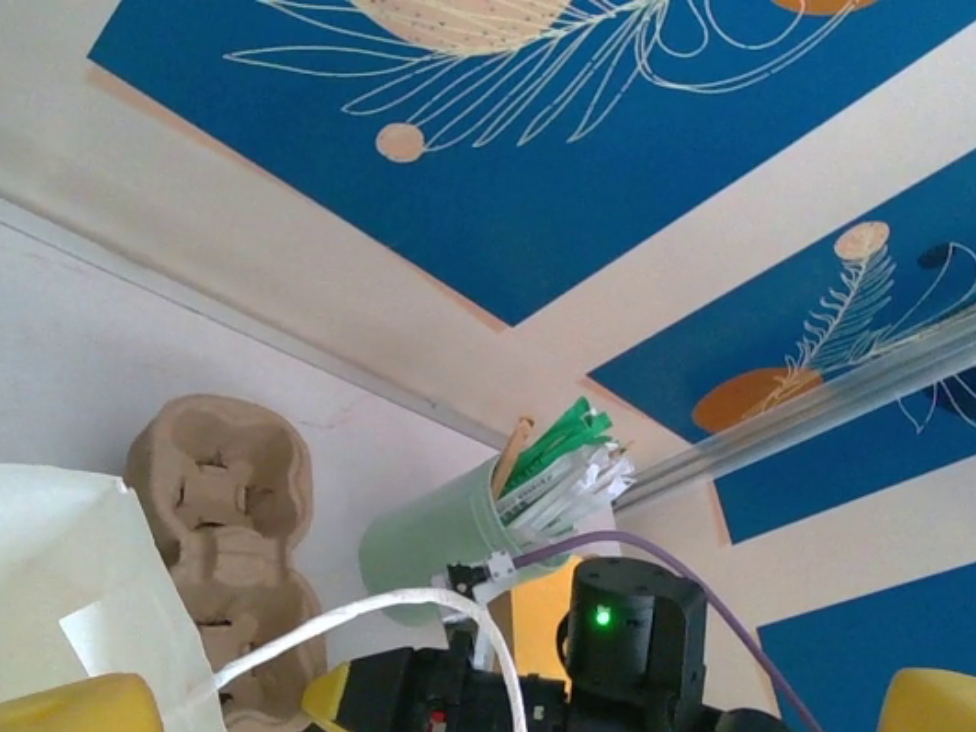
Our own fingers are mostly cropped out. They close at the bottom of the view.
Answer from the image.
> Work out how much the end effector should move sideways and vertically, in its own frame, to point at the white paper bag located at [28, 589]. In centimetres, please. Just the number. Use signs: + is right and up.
-16.5, -7.9
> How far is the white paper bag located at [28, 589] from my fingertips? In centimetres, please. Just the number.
22.2
